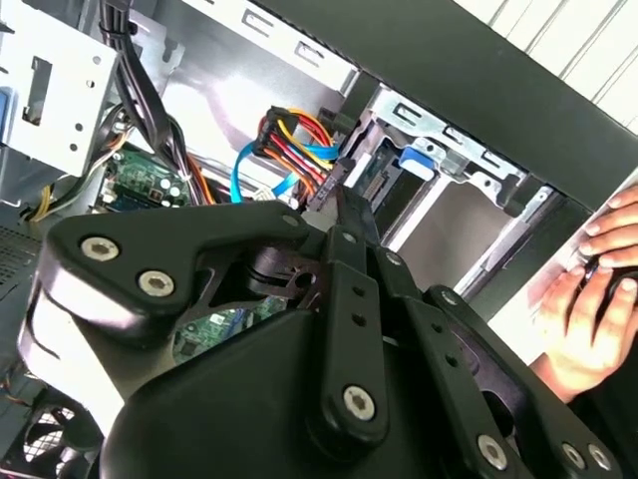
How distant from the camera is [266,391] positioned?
6.7 cm

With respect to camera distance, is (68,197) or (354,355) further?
(68,197)

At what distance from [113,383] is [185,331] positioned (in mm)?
382

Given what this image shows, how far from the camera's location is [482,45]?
0.15 metres

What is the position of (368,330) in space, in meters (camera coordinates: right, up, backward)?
(0.010, -0.019, -0.081)

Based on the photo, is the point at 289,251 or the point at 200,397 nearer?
the point at 200,397

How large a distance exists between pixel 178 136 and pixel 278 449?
0.24 m

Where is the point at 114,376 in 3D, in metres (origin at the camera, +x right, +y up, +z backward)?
(-0.033, -0.023, -0.064)

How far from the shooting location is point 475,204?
0.26 m

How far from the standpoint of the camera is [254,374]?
0.07 m

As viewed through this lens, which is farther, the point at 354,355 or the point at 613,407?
the point at 613,407

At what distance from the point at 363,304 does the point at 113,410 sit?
0.170ft

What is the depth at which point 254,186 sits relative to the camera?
13.90 inches

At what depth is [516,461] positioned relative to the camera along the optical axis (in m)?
0.07

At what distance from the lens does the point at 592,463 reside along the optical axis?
79 millimetres

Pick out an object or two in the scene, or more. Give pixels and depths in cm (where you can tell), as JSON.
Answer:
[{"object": "connector", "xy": [322, 188]}, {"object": "disk", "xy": [413, 163], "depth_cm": 18.3}]

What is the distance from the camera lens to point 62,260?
0.212 feet

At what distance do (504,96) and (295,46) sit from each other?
0.09 meters
